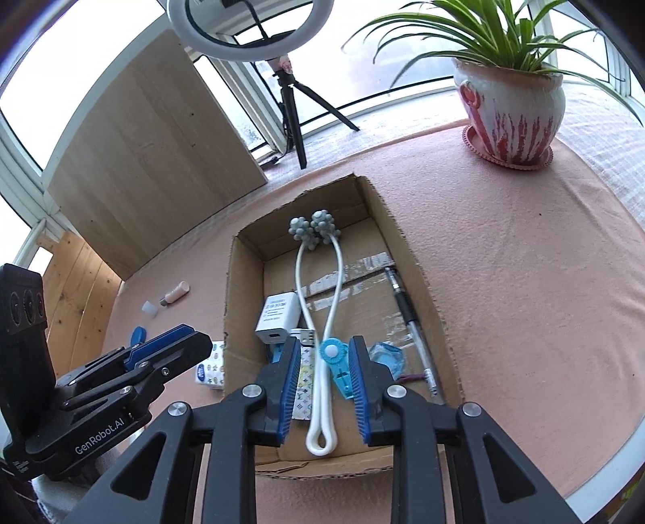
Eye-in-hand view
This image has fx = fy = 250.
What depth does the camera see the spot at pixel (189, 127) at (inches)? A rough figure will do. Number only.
14
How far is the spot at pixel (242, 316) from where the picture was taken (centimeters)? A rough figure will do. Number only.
24
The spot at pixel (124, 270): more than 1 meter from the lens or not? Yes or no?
no
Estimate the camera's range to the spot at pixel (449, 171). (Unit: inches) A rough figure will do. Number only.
11
